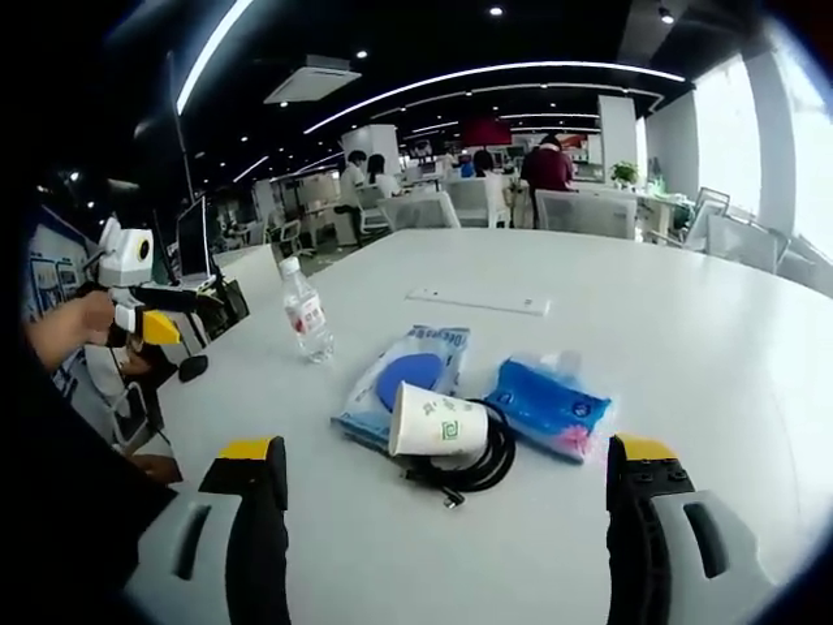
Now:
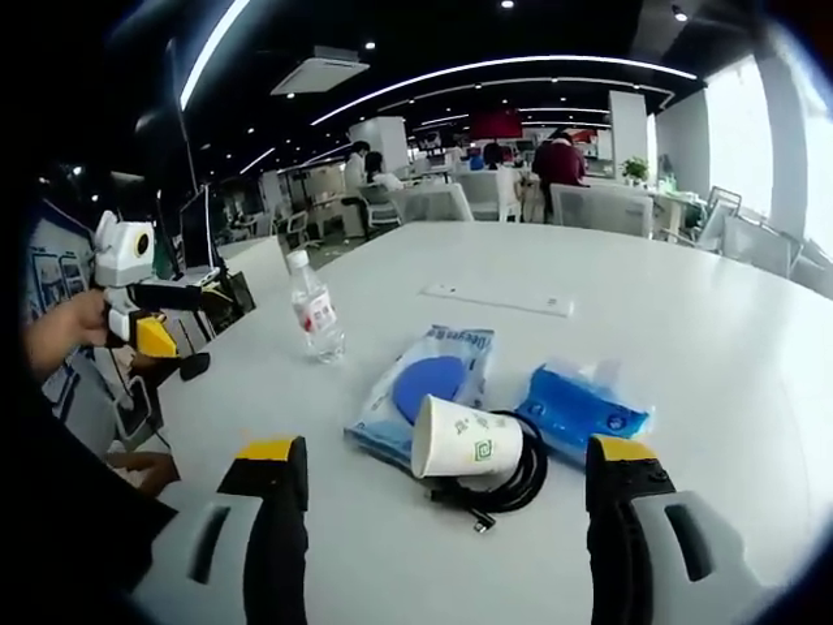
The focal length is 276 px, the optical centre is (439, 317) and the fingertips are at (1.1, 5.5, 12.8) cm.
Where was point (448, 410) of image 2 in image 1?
[418, 394]
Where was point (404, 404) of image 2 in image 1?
[385, 395]
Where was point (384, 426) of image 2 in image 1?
[367, 415]
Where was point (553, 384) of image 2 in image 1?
[519, 374]
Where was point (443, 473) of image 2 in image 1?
[413, 451]
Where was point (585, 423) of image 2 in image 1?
[549, 410]
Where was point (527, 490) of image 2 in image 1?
[496, 470]
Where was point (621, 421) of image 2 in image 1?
[586, 408]
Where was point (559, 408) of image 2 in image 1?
[525, 396]
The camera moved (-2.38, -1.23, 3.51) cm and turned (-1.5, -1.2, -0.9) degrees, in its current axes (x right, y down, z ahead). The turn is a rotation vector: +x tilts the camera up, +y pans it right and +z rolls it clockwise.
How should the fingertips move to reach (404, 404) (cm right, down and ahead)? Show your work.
In image 1: (385, 395)
Lens distortion: small
With the camera's turn undone = (385, 395) rotated by (1.5, 1.2, 0.9) degrees = (390, 386)
Shift in y = 386 - 404 = -18 px
Pixels from centre = 386 - 317 = 69 px
Depth = (focal length * move down - pixels from centre * move ahead) / shift = (276 * (-1.23) - 69 * 3.51) / (-18) = (-339.48 - 242.19) / (-18) = -581.67 / (-18) = 32.3 cm
Right of the camera ≈ -4.3 cm
Down from the camera ≈ 10.6 cm
Offset = (right, down, depth) - fingertips = (-4.3, 10.6, 32.3) - (1.1, 5.5, 12.8) = (-5.4, 5.1, 19.5) cm
If I closed now, would that point be between the fingertips? no
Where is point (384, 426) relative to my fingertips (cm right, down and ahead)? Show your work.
In image 1: (367, 415)
Lens distortion: small
With the camera's turn undone = (367, 415) rotated by (1.5, 1.2, 0.9) degrees = (372, 405)
Shift in y = 405 - 426 = -21 px
Pixels from centre = 405 - 317 = 88 px
Depth = (focal length * move down - pixels from centre * move ahead) / shift = (276 * (-1.23) - 88 * 3.51) / (-21) = (-339.48 - 308.88) / (-21) = -648.36 / (-21) = 30.9 cm
Right of the camera ≈ -6.6 cm
Down from the camera ≈ 13.1 cm
Offset = (right, down, depth) - fingertips = (-6.6, 13.1, 30.9) - (1.1, 5.5, 12.8) = (-7.7, 7.6, 18.1) cm
If I closed now, would that point be between the fingertips? no
